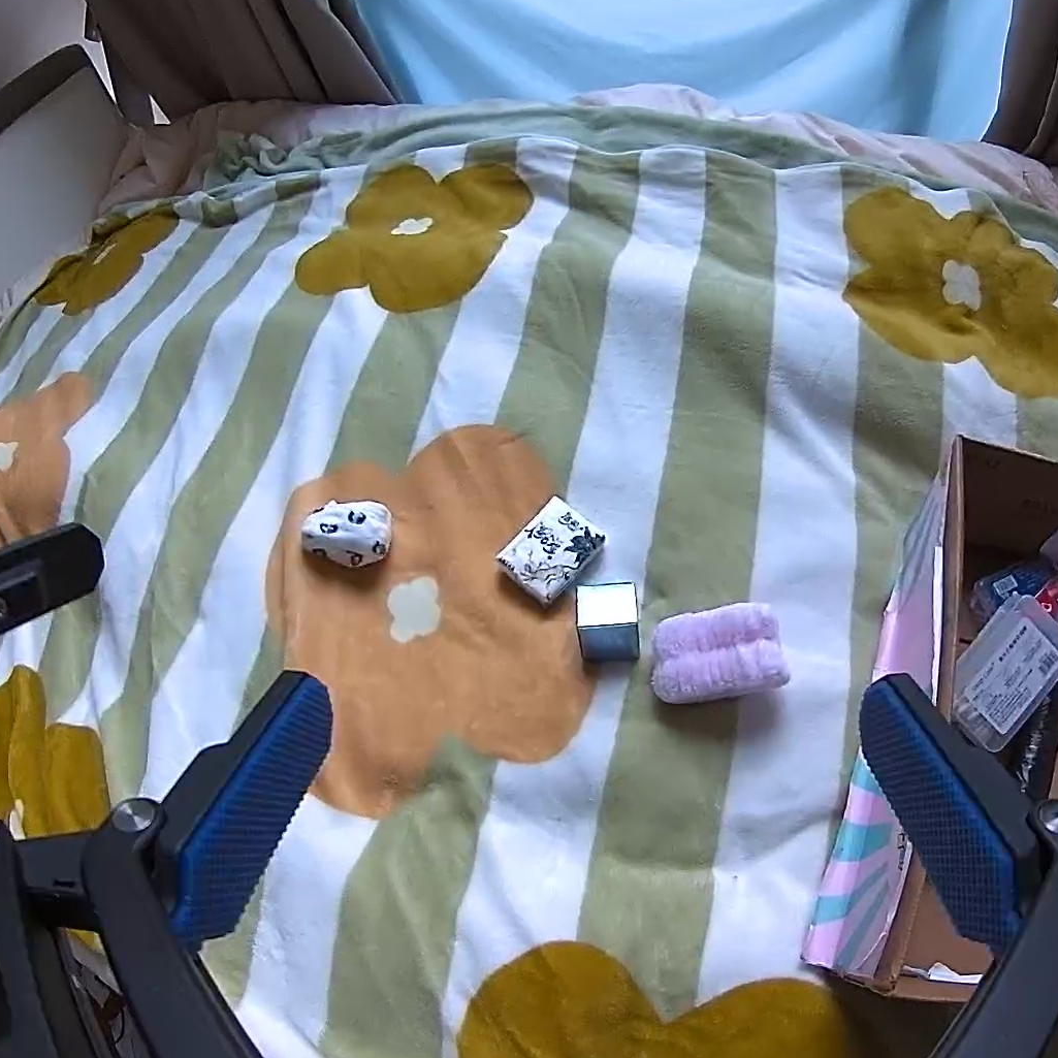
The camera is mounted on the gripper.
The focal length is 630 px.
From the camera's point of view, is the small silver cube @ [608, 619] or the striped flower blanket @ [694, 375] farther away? striped flower blanket
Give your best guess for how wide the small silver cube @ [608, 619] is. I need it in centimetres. 3.8
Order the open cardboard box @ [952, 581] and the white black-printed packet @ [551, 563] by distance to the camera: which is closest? open cardboard box
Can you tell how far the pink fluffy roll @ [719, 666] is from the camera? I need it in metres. 0.349
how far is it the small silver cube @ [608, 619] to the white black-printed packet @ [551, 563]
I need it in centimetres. 6.5
